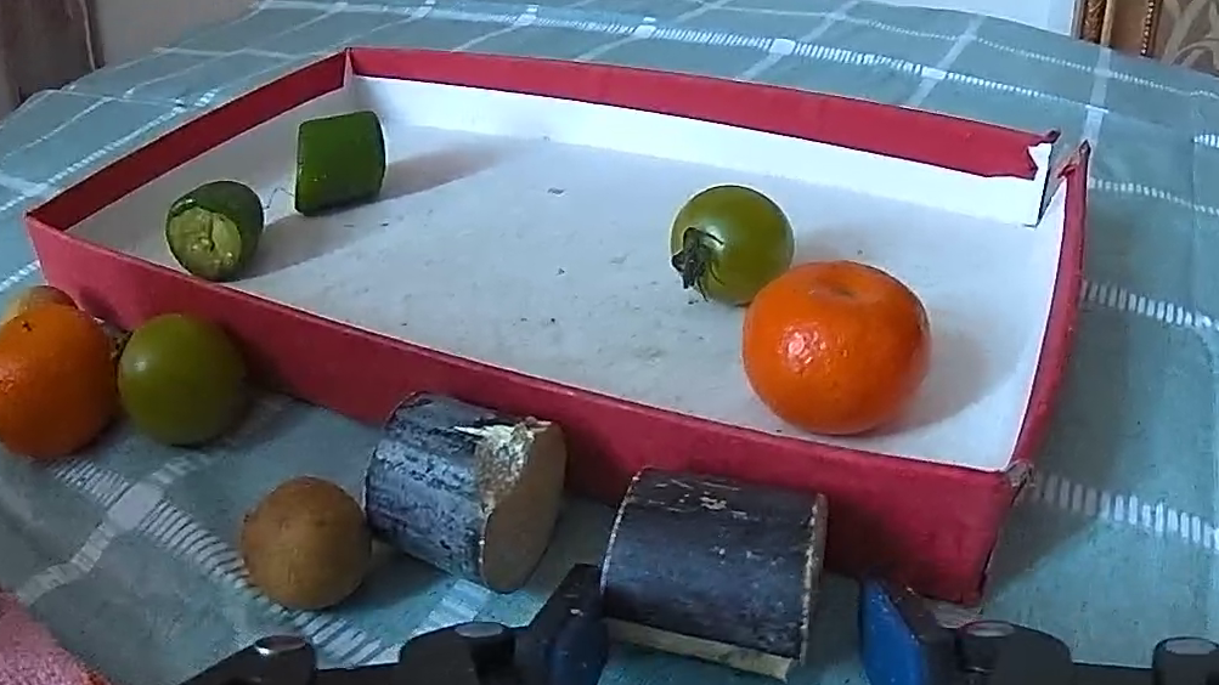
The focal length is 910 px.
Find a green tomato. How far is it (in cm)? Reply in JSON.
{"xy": [734, 244], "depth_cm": 24.4}
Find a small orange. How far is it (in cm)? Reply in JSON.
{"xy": [835, 347], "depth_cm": 19.6}
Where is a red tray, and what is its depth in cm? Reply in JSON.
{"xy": [549, 400], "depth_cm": 17.2}
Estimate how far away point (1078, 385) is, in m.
0.236
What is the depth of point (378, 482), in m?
0.160
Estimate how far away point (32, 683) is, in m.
0.118
